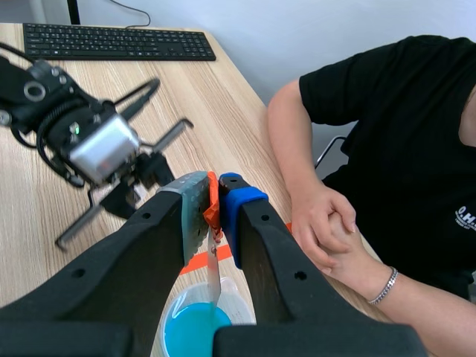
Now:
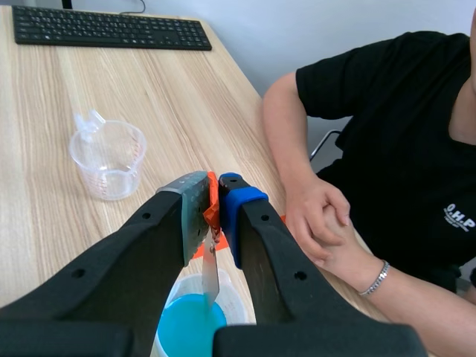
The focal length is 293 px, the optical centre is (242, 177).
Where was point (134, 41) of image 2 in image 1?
[139, 53]
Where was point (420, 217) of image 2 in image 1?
[428, 222]
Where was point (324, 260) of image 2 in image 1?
[331, 268]
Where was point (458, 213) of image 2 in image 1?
[469, 215]
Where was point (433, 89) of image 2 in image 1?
[438, 94]
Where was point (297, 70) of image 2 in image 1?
[301, 77]
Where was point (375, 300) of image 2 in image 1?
[384, 309]
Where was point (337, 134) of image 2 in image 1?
[342, 140]
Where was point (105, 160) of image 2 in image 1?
hidden
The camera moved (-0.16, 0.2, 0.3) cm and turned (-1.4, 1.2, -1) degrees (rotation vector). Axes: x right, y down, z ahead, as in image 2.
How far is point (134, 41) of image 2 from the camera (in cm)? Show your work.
In image 1: (139, 53)
Lens distortion: small
Without the rotation = (139, 53) rotated by (1.4, -1.2, 1) degrees = (133, 42)
Parallax in x = 133 − 134 = -1 px, too small to triangulate
Estimated depth ≈ 65.9 cm
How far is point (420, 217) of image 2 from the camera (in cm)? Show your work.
In image 1: (428, 222)
Lens distortion: small
Without the rotation = (428, 222) rotated by (1.4, -1.2, 1) degrees = (418, 217)
Parallax in x = 418 − 420 = -2 px, too small to triangulate
Estimated depth ≈ 53.7 cm
